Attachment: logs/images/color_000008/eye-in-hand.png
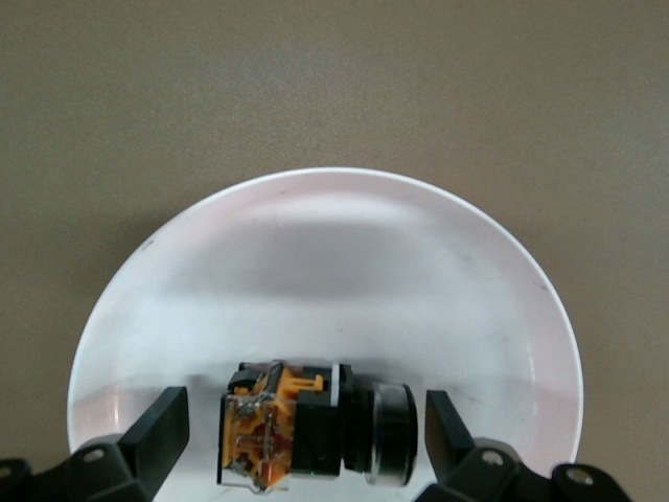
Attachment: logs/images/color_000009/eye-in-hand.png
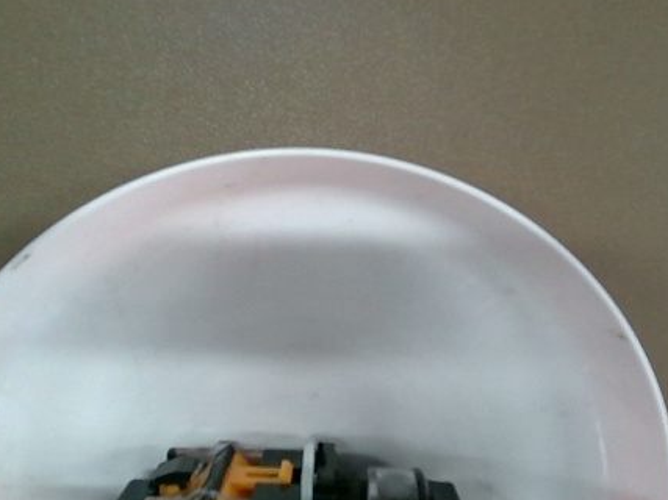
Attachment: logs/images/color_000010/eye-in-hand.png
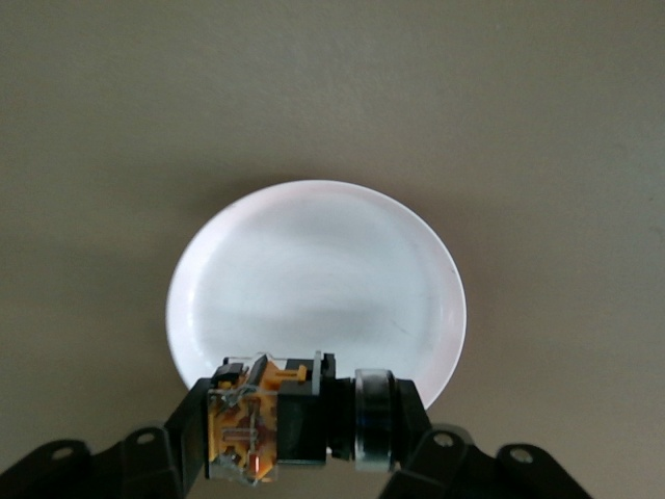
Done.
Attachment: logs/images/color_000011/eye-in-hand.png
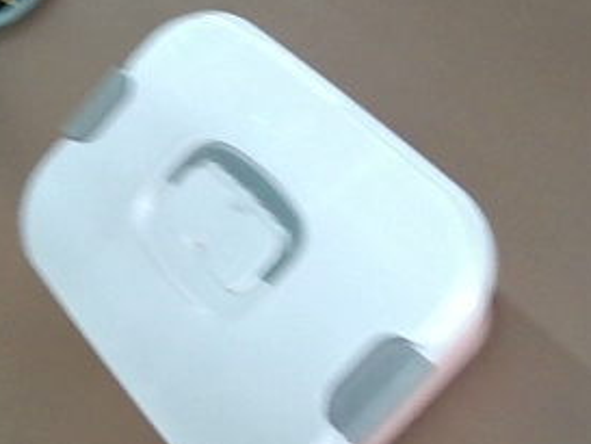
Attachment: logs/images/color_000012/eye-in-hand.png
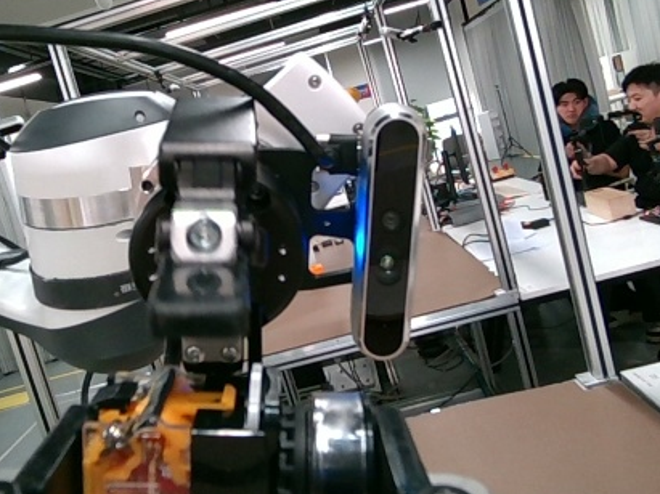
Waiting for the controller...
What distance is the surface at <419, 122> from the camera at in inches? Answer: 7.8 inches
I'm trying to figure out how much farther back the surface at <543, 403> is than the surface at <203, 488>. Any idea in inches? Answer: 46.1 inches
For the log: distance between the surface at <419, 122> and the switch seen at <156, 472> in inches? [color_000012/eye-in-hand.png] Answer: 5.0 inches
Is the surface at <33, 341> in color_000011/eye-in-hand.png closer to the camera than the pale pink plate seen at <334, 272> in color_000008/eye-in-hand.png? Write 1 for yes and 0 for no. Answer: 0
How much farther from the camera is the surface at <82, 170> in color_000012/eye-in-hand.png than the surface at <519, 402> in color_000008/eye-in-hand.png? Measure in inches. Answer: 4.9 inches
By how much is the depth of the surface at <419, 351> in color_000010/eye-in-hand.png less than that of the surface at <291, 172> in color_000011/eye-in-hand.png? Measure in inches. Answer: 11.3 inches
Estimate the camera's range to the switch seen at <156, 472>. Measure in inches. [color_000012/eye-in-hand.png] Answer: 5.2 inches
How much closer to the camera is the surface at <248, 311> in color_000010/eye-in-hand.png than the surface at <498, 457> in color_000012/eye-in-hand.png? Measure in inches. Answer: 35.2 inches
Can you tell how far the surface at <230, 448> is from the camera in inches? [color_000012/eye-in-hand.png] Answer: 5.2 inches
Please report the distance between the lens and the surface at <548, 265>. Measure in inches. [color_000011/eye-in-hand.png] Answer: 24.4 inches
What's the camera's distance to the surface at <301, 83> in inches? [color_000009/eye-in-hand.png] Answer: 5.9 inches
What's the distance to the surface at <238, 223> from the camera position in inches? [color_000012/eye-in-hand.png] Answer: 5.9 inches
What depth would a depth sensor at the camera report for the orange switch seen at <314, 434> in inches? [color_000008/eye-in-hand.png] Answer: 5.3 inches
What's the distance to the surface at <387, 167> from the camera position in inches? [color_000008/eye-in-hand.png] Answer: 6.0 inches
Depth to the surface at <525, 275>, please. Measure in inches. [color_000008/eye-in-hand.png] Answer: 5.6 inches
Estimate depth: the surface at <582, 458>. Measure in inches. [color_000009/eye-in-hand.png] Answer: 6.1 inches
